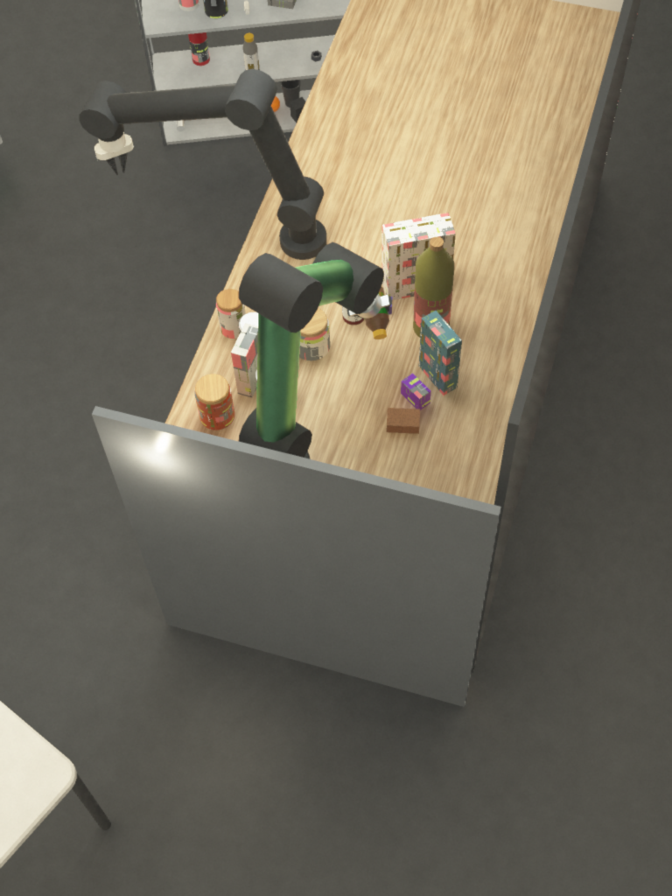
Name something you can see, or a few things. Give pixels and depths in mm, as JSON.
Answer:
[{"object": "jar", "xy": [214, 402], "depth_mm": 2788}, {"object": "bottle", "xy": [433, 283], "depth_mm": 2817}]

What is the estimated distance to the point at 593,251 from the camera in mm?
3994

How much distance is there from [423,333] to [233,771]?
3.968ft

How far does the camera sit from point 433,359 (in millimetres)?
2861

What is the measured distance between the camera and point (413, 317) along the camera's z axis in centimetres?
300.0

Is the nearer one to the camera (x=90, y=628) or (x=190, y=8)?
(x=90, y=628)

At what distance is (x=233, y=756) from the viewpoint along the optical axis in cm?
317.4

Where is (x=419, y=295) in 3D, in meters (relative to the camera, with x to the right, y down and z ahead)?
(0.192, -0.351, 2.878)

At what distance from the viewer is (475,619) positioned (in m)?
2.752

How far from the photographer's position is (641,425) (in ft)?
11.981

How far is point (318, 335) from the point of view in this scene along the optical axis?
2.907m

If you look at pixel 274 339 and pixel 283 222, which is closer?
pixel 274 339

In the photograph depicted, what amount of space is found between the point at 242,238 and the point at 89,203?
0.542 metres

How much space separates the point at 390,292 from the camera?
304.1 cm

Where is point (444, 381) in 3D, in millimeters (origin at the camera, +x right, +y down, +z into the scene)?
(248, -152, 2873)

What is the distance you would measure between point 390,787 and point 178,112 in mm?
1709

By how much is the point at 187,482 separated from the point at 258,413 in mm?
206

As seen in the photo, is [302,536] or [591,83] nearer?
[302,536]
